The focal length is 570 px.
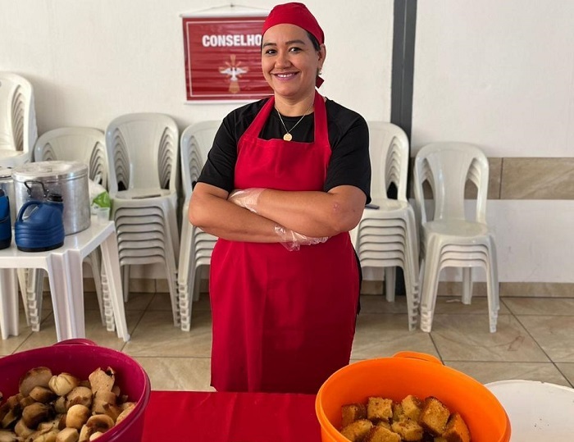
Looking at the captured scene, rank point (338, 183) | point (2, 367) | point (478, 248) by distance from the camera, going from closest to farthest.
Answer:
point (2, 367) → point (338, 183) → point (478, 248)

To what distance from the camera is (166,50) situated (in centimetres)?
382

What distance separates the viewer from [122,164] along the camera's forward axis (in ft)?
12.8

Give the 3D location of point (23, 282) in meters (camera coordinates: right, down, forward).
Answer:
(-1.64, 0.38, 3.57)

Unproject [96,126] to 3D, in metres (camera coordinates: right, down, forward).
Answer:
(-1.31, -0.65, 3.95)

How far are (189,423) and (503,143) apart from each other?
10.7 ft

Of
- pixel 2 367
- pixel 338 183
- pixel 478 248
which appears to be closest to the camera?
pixel 2 367

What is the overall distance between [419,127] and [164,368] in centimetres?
223

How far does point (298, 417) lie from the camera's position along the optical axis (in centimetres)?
117

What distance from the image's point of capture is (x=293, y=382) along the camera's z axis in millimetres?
1801

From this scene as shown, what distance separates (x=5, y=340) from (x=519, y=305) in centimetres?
326

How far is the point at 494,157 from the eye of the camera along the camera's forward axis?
152 inches

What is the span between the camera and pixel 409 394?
1.10m

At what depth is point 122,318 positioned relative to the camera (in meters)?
3.28

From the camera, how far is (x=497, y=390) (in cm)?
117

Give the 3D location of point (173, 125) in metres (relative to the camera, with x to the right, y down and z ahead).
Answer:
(-0.76, -0.64, 3.84)

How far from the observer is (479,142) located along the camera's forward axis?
12.6 feet

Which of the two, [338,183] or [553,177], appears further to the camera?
[553,177]

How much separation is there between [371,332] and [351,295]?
178 cm

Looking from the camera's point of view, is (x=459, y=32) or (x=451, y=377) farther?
(x=459, y=32)

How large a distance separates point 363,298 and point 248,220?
98.3 inches

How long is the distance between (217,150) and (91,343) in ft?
2.76

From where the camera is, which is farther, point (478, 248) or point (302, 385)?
point (478, 248)
